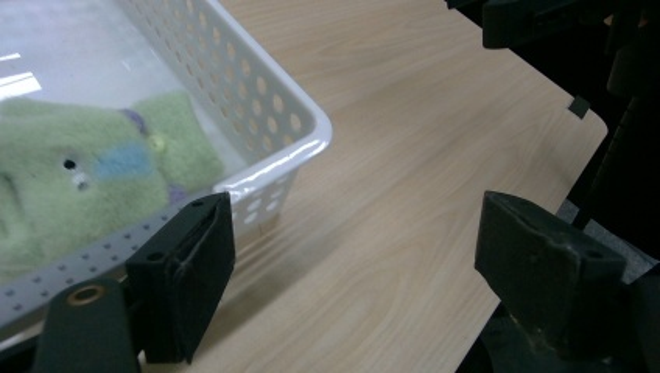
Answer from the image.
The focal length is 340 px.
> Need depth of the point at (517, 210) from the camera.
78 millimetres
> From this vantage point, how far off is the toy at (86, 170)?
145 millimetres
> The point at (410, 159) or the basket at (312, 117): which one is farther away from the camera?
the point at (410, 159)
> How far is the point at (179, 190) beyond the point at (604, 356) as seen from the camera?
114 millimetres
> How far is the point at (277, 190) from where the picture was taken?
181 millimetres
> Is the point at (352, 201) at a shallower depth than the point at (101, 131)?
no
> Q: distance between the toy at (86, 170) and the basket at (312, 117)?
101 millimetres
